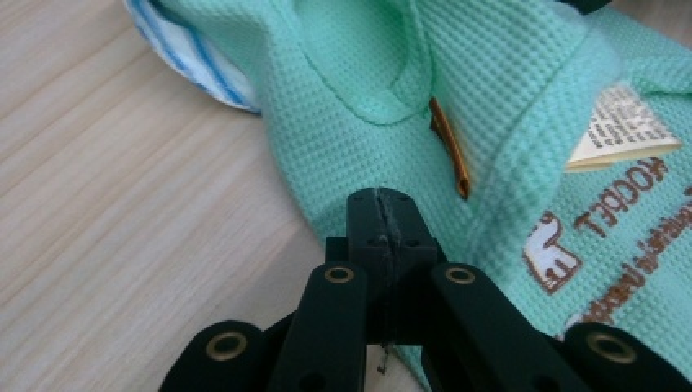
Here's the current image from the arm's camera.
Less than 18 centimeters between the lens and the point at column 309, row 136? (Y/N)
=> Y
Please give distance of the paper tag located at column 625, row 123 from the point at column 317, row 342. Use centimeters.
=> Roughly 9.4 centimeters.
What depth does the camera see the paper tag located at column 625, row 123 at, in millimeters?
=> Approximately 90 millimeters.
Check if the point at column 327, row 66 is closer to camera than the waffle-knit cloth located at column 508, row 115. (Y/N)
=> N
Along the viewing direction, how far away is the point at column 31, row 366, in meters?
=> 0.101 meters, roughly.
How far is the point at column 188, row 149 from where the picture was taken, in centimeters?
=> Estimated at 12.3 centimeters.
